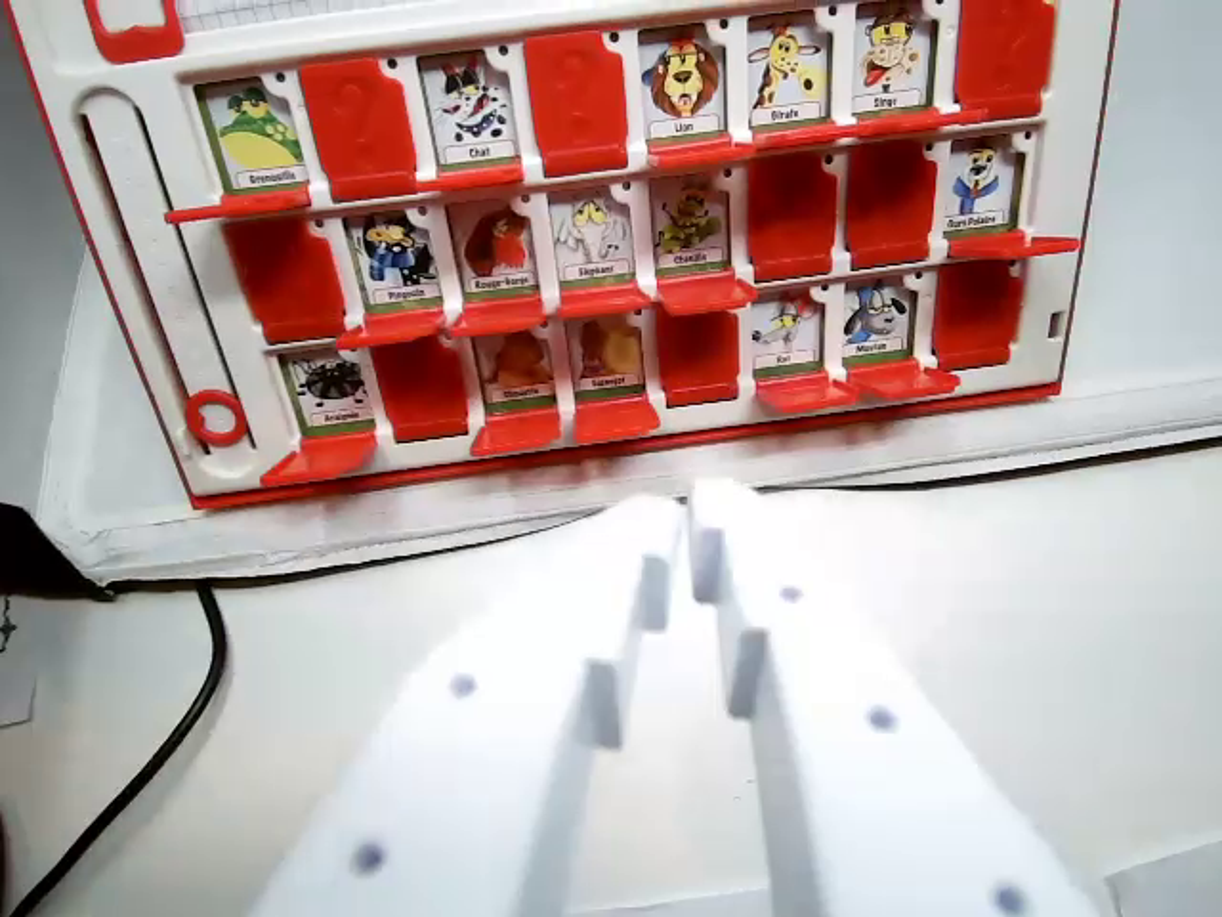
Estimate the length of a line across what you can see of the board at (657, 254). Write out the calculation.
Actual size ≈ 31.6 cm
Edge pixels: (94, 254), (1081, 254)
Apparent size = 1081 − 94 = 987 px
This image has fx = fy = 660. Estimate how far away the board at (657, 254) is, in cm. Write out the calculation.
Distance from the camera = focal length × actual size ÷ apparent size = 660 × 31.6 ÷ 987 = 21.1 cm
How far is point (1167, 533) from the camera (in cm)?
24.5
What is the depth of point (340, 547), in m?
0.241
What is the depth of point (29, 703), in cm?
23.0
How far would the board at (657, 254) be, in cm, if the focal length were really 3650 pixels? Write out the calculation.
Distance from the camera = focal length × actual size ÷ apparent size = 3650 × 31.6 ÷ 987 = 116.9 cm
